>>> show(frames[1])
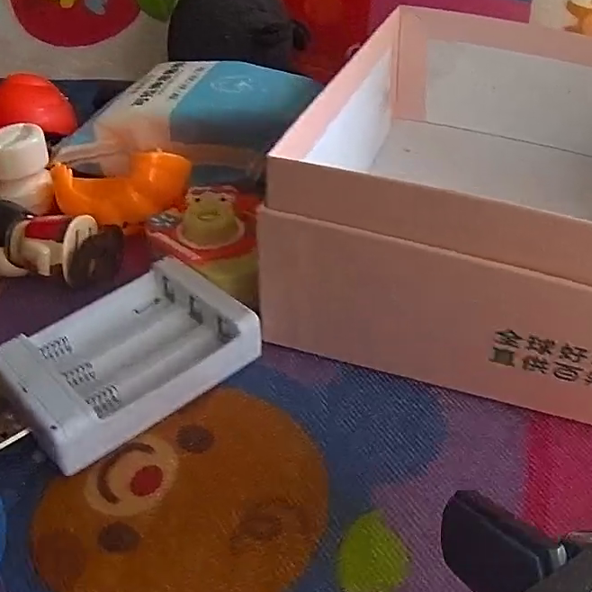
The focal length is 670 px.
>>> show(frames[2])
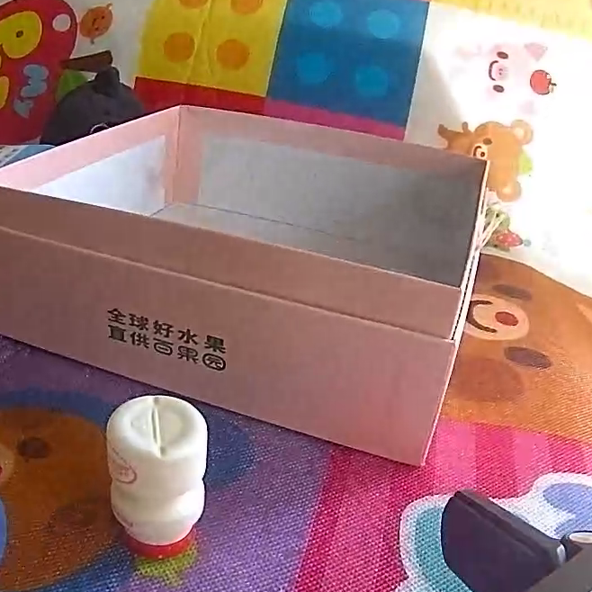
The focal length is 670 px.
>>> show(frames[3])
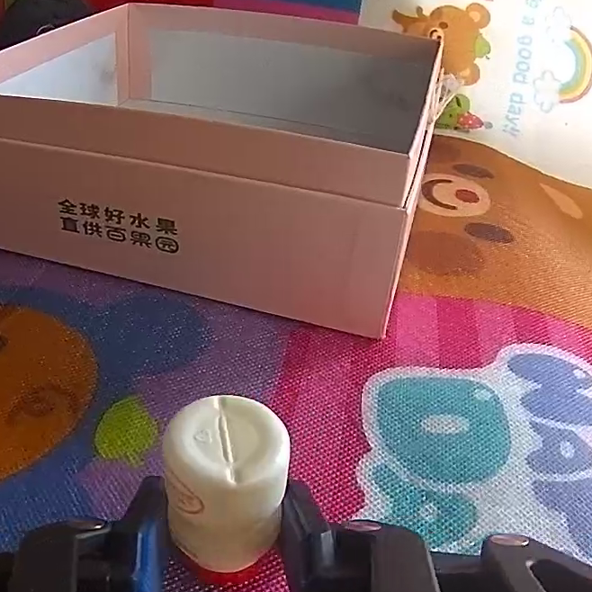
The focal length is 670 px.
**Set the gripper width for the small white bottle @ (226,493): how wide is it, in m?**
About 0.022 metres.

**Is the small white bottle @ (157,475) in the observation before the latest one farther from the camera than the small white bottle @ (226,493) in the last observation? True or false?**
True.

